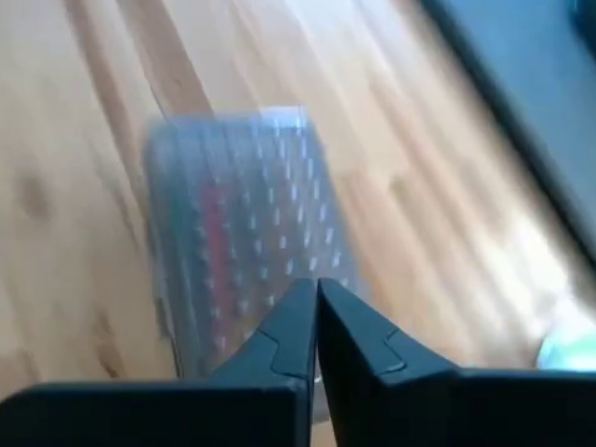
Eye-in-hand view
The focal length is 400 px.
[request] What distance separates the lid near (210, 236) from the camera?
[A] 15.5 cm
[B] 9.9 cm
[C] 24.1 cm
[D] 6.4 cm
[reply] [C]
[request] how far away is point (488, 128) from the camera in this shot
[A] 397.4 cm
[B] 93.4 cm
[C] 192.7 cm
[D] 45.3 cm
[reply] [D]
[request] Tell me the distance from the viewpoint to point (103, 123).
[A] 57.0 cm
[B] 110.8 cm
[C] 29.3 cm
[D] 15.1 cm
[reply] [C]
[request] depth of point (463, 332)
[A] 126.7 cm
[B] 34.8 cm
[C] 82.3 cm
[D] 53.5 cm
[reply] [B]
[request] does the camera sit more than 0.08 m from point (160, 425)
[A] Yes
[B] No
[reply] [B]
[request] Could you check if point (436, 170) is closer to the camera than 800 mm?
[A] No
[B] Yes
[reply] [B]
